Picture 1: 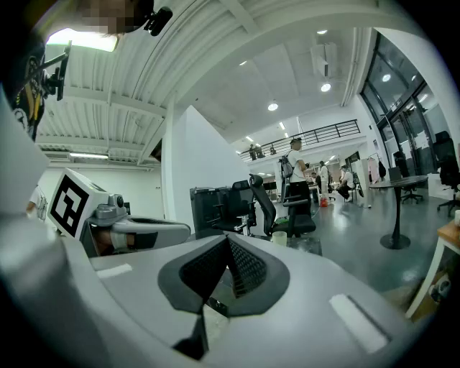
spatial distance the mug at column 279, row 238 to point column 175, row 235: 54 cm
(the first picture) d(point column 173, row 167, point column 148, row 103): 144 cm
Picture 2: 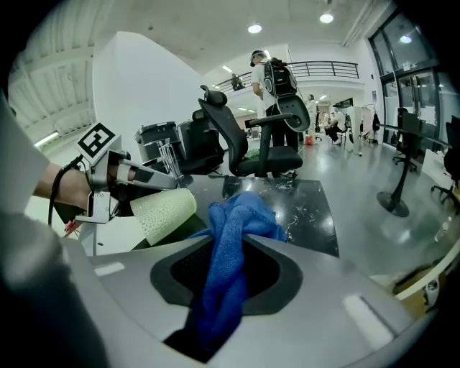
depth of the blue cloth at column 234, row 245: 9 cm
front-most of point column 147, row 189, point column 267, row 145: Point column 147, row 189
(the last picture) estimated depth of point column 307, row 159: 196 cm
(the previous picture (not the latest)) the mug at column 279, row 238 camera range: 49 cm
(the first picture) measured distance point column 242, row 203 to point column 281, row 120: 670 cm
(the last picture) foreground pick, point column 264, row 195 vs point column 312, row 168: Point column 264, row 195
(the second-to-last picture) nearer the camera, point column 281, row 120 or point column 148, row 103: Point column 148, row 103
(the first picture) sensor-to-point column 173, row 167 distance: 127 cm
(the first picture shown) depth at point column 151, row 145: 231 cm
